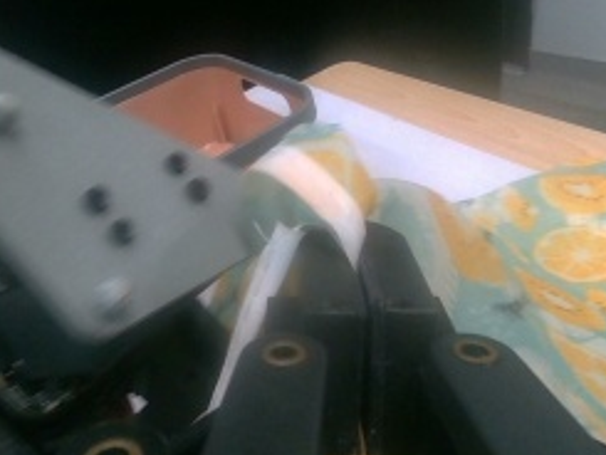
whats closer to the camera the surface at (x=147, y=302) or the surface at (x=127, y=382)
The surface at (x=147, y=302) sits closer.

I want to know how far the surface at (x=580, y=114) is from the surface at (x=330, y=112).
I get 1.32 m.

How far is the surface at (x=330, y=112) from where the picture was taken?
Close to 0.54 m.

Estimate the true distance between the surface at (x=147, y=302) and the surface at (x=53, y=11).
roughly 0.64 m

